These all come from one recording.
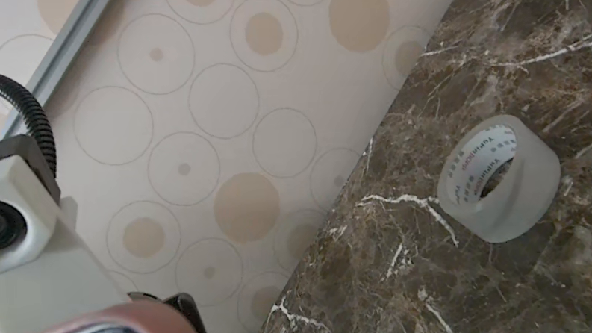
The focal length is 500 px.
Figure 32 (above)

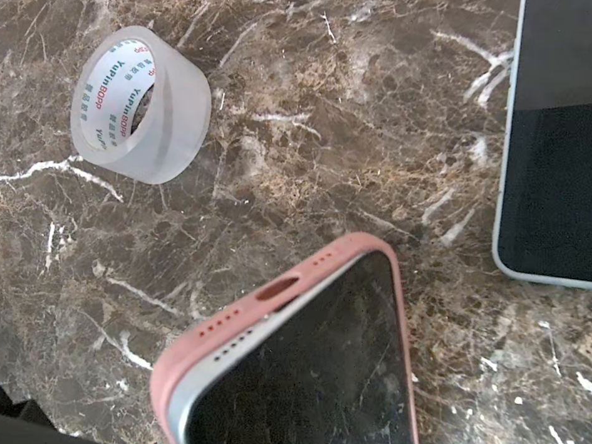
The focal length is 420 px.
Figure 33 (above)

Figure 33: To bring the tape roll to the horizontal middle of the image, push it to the right.
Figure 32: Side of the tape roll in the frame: right.
